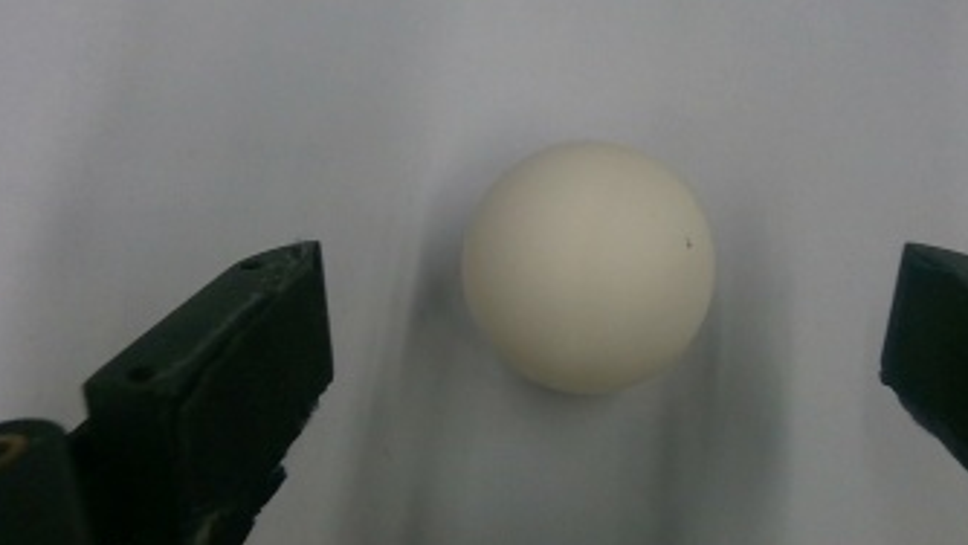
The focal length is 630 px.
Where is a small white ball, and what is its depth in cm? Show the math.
Location: (589, 268)
Edges: (462, 268), (714, 268)
Span in the image = 714 - 462 = 252 px
Actual span ≈ 3.8 cm
Depth = focal length × actual span / span in the image = 630 × 3.8 / 252 = 9.5 cm
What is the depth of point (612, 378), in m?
0.10
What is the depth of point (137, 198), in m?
0.13
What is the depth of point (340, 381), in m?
0.12
